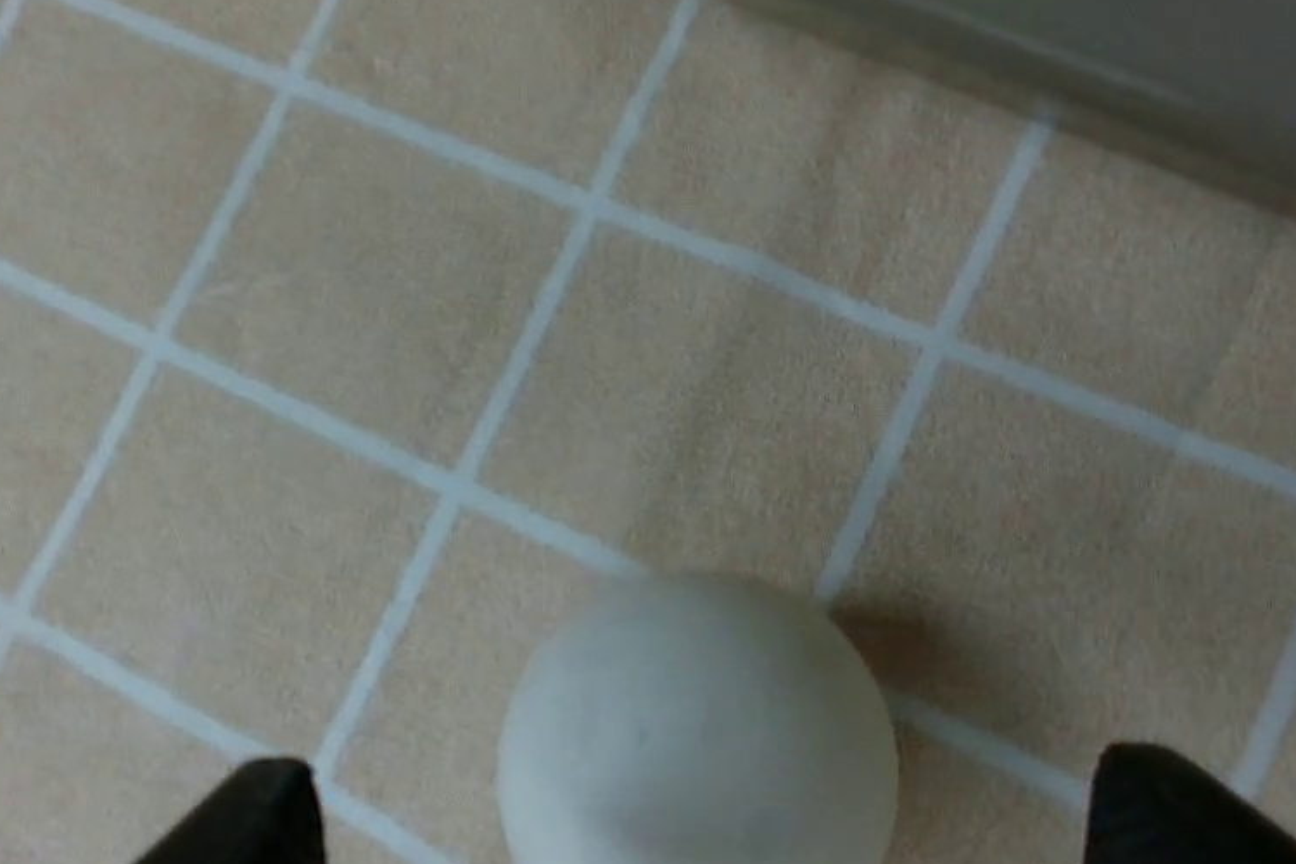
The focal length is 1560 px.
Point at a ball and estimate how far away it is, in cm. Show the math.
Location: (700, 736)
Endpoints: (498, 759), (895, 799)
Span in the image = √((895 − 498)² + (799 − 759)²) = 399 px
True span ≈ 3.8 cm
Distance = focal length × true span ÷ span in the image = 1560 × 3.8 ÷ 399 = 14.9 cm
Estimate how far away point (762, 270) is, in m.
0.19
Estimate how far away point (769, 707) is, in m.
0.14
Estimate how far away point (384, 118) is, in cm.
20.8
